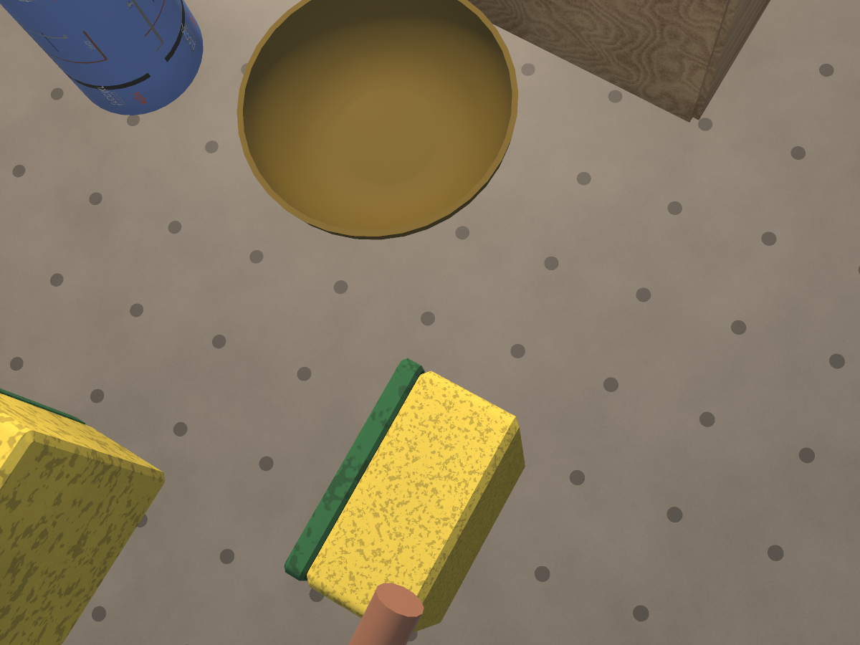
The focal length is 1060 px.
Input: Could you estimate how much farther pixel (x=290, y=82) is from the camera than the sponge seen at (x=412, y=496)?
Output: The gap is 30.0 cm.
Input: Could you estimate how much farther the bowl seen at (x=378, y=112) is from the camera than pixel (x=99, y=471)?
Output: The gap is 26.9 cm.
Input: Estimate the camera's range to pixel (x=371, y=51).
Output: Depth: 57.2 cm.
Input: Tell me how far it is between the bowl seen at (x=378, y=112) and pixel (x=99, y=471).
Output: About 31.8 cm apart.
